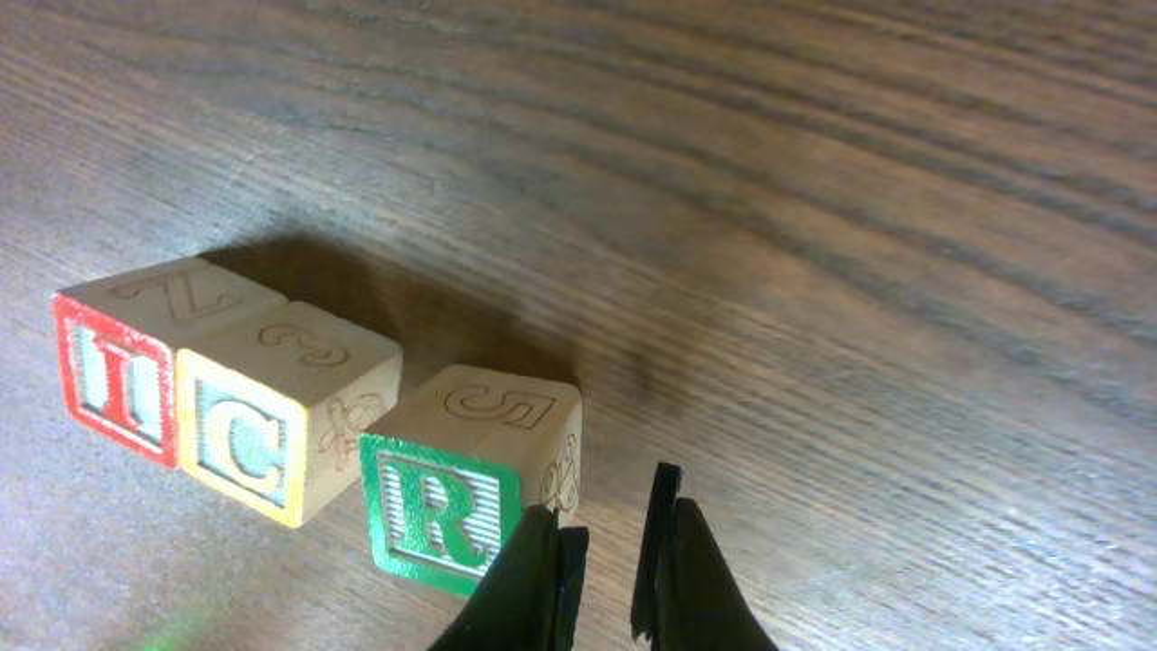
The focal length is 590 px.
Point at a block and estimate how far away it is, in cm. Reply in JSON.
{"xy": [472, 449], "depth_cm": 9.5}
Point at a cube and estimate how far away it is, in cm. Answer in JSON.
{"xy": [286, 378], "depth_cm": 10.5}
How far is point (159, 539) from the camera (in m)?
0.18
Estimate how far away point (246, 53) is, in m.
0.12
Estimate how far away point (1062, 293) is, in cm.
8.5
